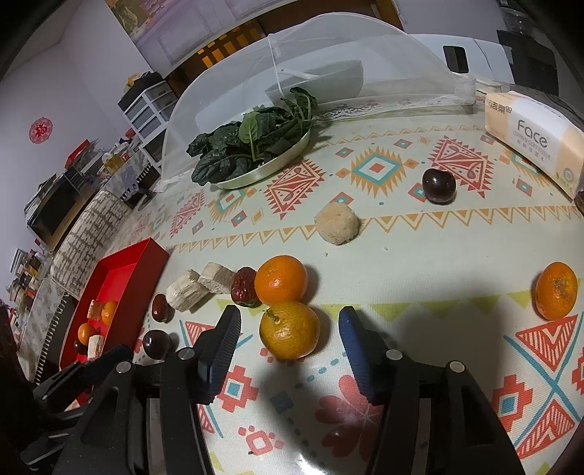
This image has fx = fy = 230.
From the camera's viewpoint, the closer of the spot at (x=120, y=278) and the spot at (x=370, y=148) is the spot at (x=370, y=148).
Ranking the spot at (x=417, y=220) and the spot at (x=337, y=180) by depth, the farther comes out as the spot at (x=337, y=180).
The range offset of the spot at (x=350, y=154) beyond the spot at (x=465, y=316) is 0.140 meters.
In this image, the depth of the spot at (x=245, y=223) is roughly 0.231 meters.
As the crow flies, the spot at (x=465, y=316) to the spot at (x=370, y=148) is 0.204 meters.
The distance of the spot at (x=245, y=223) from the spot at (x=350, y=154) is about 0.143 meters.
